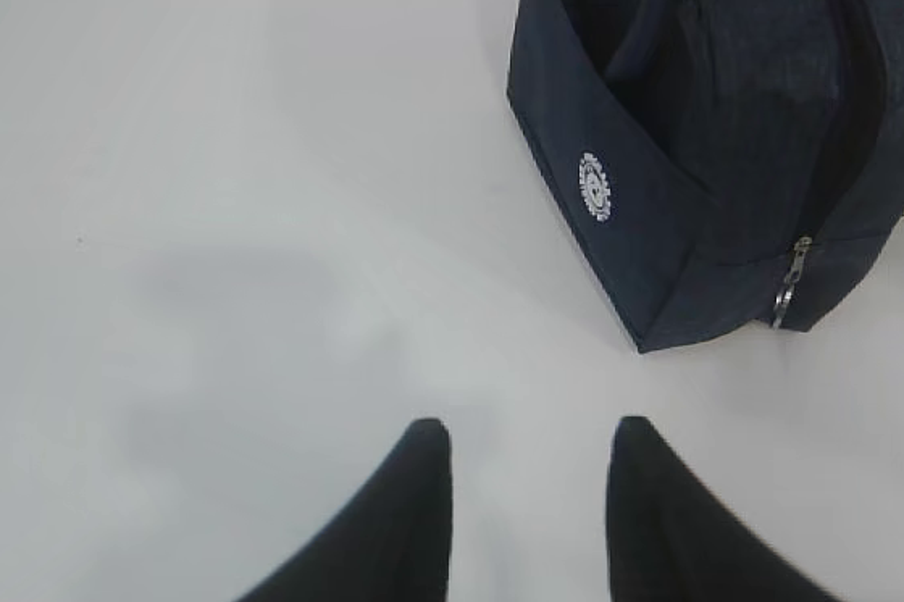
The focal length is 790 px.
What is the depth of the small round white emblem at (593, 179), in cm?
37.2
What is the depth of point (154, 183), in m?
0.414
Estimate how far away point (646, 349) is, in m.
0.373
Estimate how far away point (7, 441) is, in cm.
32.3
